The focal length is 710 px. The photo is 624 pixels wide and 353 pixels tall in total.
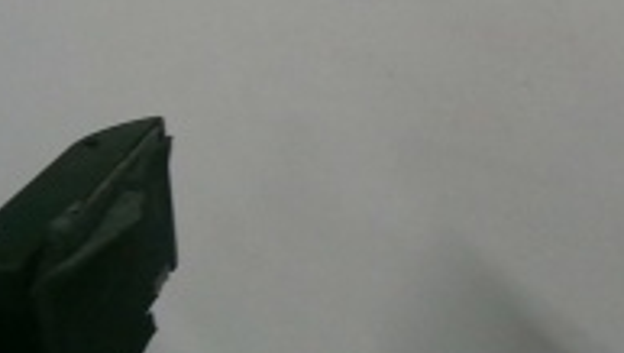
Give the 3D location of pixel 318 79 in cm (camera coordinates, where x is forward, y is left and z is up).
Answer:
(18.1, -0.2, 2.5)

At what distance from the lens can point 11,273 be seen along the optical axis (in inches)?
2.63

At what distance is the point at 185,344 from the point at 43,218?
0.269ft

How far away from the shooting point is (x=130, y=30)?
200 mm

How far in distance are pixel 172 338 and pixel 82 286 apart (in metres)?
0.081

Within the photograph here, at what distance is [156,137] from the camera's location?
0.094 meters

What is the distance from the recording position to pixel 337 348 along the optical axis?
0.476 ft

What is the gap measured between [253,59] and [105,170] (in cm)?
10.9

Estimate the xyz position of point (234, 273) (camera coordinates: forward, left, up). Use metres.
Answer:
(0.157, 0.016, -0.021)

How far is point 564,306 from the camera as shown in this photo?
0.463 ft

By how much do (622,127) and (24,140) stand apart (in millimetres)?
148

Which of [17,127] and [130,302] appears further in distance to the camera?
[17,127]

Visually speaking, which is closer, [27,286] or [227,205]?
[27,286]

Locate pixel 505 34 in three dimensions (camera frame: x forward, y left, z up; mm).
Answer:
(179, -51, 37)

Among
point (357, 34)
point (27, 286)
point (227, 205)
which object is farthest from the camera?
point (357, 34)

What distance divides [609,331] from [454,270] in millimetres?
33

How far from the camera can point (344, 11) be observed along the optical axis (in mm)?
192

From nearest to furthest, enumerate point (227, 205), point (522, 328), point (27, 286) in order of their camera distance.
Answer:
point (27, 286), point (522, 328), point (227, 205)

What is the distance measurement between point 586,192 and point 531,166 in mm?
13

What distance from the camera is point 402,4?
18.9cm

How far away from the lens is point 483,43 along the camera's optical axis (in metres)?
0.178

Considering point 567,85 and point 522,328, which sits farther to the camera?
point 567,85

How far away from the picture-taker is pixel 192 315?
15.4cm
